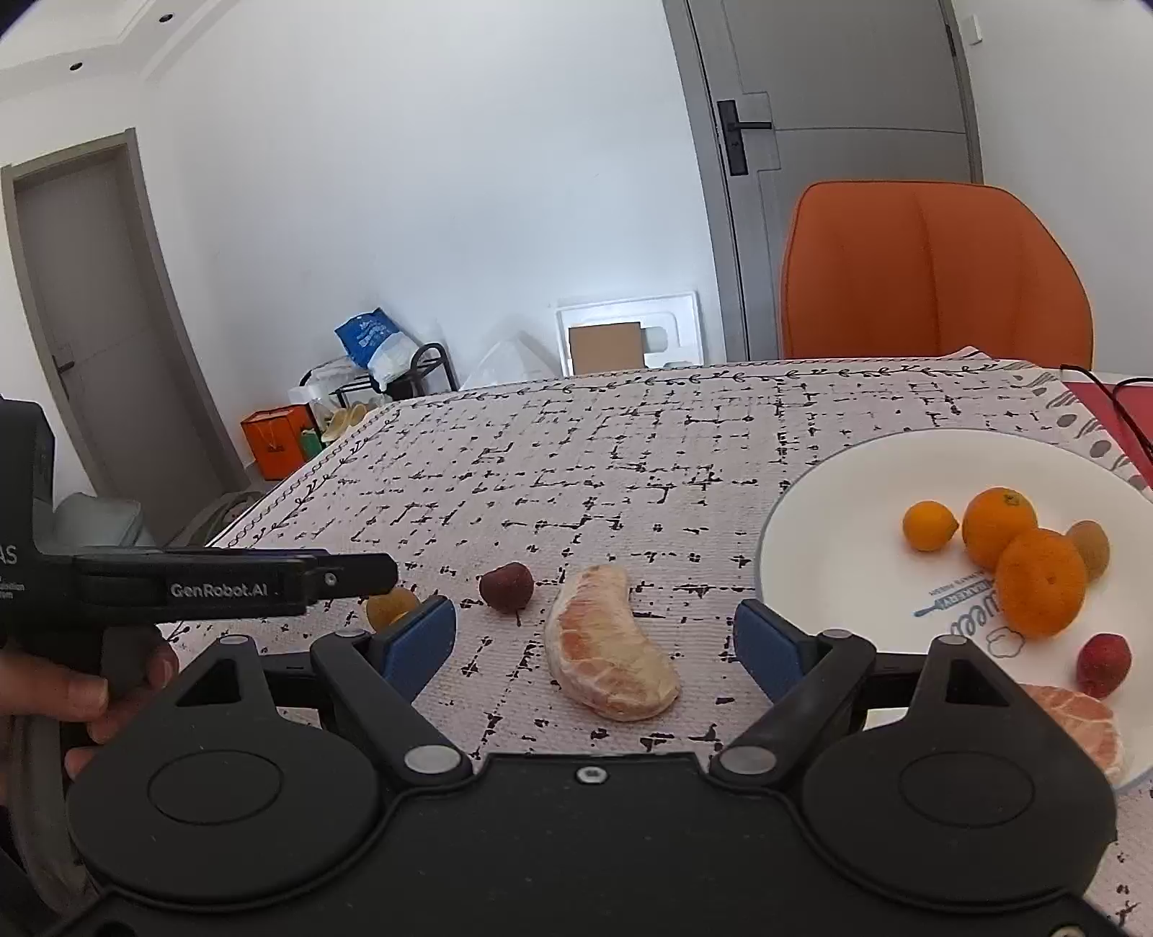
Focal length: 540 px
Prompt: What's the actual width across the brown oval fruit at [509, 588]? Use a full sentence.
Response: The brown oval fruit at [509, 588] measures 26 mm across.

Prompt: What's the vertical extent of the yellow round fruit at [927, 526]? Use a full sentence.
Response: As it sits, the yellow round fruit at [927, 526] is 23 mm tall.

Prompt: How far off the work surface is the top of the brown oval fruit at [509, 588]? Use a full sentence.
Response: Measured up from the work surface, the highest point of the brown oval fruit at [509, 588] is at 17 mm.

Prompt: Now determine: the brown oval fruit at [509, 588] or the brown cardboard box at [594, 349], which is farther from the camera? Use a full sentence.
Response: Measured from the camera, the farther of the brown oval fruit at [509, 588] and the brown cardboard box at [594, 349] is the brown cardboard box.

